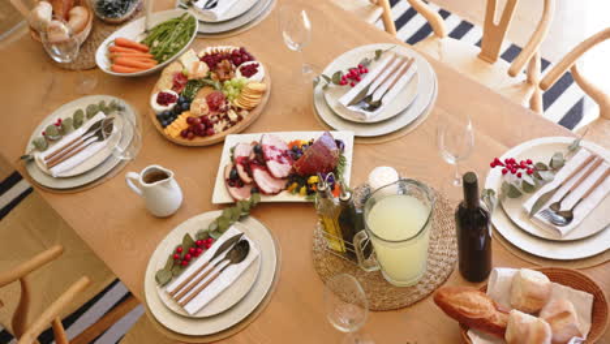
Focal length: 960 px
[request] Length of the white dinner plate at (286,137) (longest side)?
[reply] 0.36 m.
[request] Grasp planning: width of the glass pitcher of lemonade at (399,229)?
[reply] 0.15 m.
[request] How wide is the dark glass wine bottle at (473,233) where the fingers would close on it?
[reply] 0.07 m.
[request] Could you work out the distance between the place setting at (376,91) and the round rattan trivet at (376,279)?
[reply] 0.57 m.
[request] need width of the stacked plate at (223,301)
[reply] 0.27 m.
[request] Guess how far the dark glass wine bottle at (473,233) is from the lens.
[reply] 2.03 m.
[request] Edge to edge, how wide is the round rattan trivet at (376,279)?
[reply] 0.32 m.
